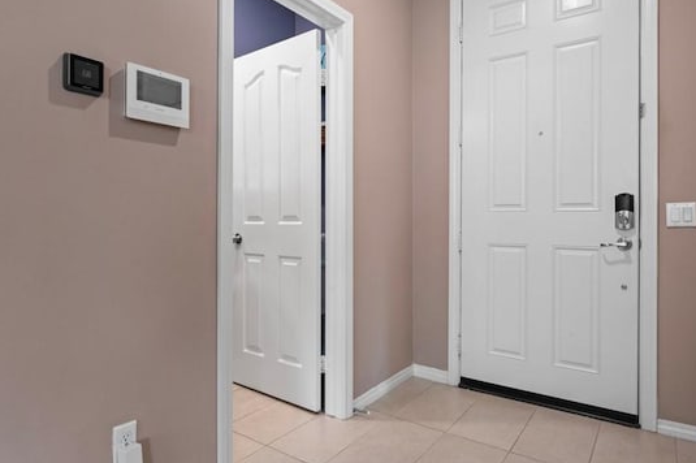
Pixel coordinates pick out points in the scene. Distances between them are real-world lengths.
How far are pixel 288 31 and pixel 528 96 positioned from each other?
5.65 ft

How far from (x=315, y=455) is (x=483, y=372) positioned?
116 centimetres

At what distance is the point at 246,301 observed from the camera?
2.62 metres

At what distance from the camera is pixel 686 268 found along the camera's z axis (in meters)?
2.00

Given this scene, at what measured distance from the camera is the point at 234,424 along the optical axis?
2.18 meters

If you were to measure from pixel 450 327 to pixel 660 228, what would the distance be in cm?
119

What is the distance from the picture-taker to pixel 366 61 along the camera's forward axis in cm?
241

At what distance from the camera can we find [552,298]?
7.70ft

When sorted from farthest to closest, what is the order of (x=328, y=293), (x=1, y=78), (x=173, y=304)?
(x=328, y=293), (x=173, y=304), (x=1, y=78)

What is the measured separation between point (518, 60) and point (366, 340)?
5.68 feet

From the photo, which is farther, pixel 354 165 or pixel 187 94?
pixel 354 165

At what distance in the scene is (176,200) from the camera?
1.46 meters

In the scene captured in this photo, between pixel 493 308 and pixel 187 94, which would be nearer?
pixel 187 94

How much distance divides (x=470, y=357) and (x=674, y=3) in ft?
6.59

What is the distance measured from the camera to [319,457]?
6.08ft

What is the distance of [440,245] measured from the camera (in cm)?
272

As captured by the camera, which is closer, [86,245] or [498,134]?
[86,245]

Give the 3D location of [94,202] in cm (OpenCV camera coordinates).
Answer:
(-71, -8, 126)

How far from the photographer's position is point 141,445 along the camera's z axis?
1.34 m

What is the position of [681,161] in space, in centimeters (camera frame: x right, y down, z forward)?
(150, -31, 201)

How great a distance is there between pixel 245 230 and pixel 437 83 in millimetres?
1459

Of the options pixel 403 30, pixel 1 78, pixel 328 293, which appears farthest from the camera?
pixel 403 30

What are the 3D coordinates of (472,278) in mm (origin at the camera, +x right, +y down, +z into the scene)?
(732, 280, 2604)
